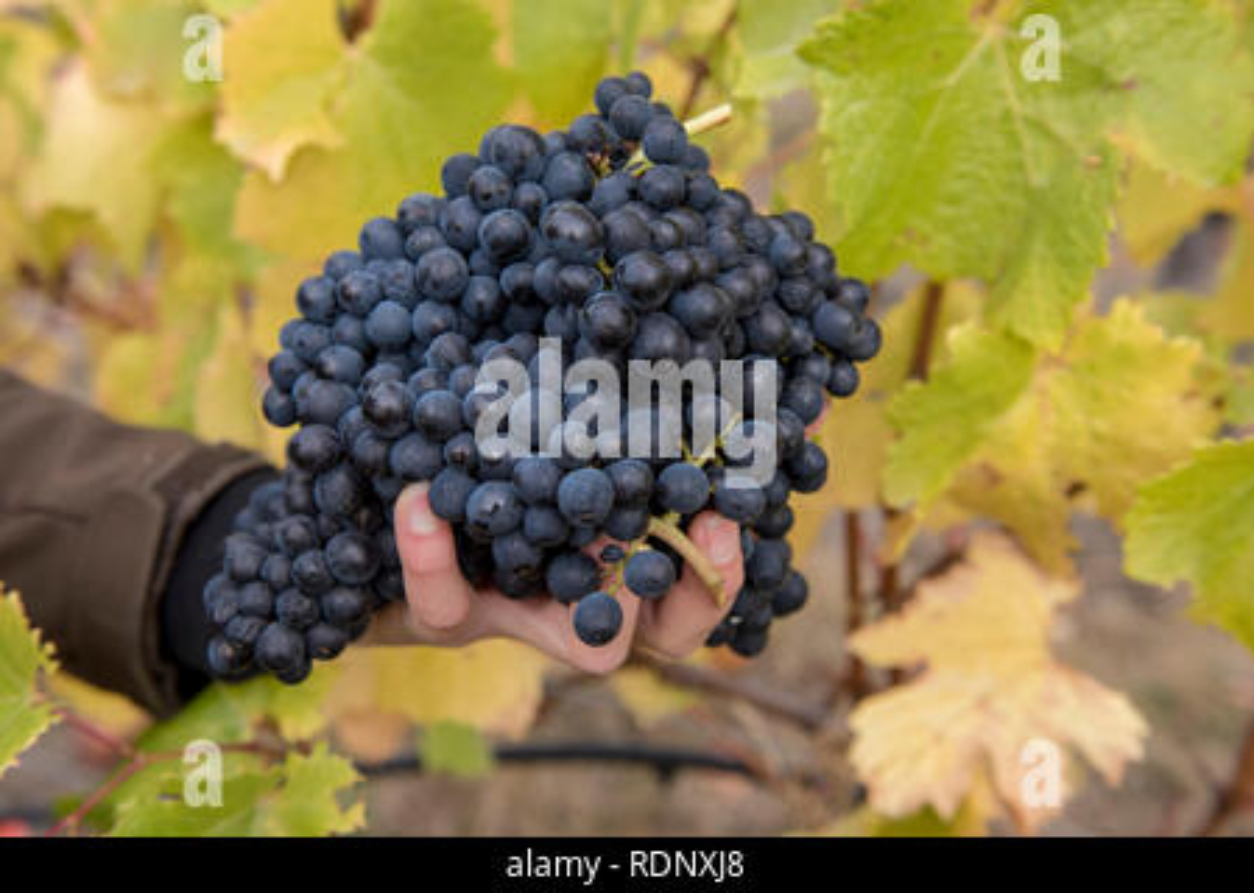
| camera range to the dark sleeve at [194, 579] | 53.9 cm |
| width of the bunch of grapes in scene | 18.9 cm |
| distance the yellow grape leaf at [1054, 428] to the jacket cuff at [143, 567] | 32.0 cm |
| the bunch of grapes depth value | 42.1 cm |
